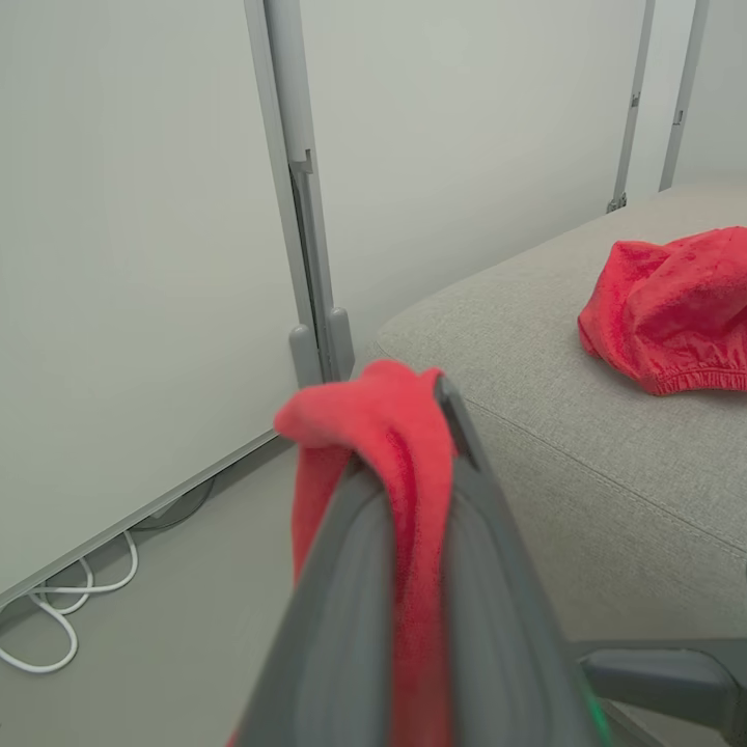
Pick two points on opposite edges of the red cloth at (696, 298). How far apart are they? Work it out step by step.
Physical span ≈ 12.7 cm
Opposite edges: (694, 236), (699, 388)
Apparent span = sqrt((699 - 694)^2 + (388 - 236)^2) = 152 px
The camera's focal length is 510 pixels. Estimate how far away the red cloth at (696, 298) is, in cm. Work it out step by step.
Depth = focal length * physical span / apparent span = 510 * 12.7 / 152 = 42.6 cm
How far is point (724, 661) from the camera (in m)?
0.13
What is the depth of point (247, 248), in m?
0.70
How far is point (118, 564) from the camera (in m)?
0.72
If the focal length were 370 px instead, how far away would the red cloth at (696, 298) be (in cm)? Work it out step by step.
Depth = focal length * physical span / apparent span = 370 * 12.7 / 152 = 30.9 cm
